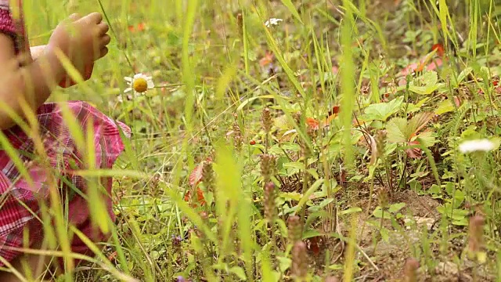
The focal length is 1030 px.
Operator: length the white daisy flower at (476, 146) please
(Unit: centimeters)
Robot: 3.0 cm
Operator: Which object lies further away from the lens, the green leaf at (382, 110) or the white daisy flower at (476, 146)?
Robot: the green leaf
